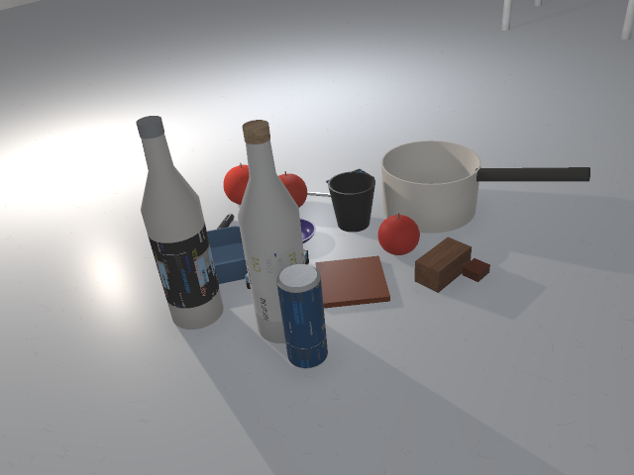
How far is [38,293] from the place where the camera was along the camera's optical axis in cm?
91.0

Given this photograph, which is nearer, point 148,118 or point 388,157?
point 148,118

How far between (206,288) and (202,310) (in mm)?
34

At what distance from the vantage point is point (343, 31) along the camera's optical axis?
2.128 metres

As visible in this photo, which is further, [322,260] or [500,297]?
[322,260]

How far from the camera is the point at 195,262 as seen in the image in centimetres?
75.4

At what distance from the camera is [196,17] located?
2528 millimetres

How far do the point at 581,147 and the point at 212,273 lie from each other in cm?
83.5

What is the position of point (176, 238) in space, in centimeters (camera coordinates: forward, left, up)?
(72.4, 17.9, -0.2)

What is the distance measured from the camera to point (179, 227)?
0.717 metres

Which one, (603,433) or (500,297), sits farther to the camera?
(500,297)

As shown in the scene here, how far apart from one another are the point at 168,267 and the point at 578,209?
701 mm

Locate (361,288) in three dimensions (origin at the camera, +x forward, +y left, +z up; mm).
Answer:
(841, -65, -76)

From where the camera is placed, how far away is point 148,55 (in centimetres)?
205.2

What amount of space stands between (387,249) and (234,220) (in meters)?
0.310

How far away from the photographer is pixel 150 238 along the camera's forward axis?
2.428 ft

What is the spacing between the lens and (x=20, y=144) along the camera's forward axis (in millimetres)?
1439
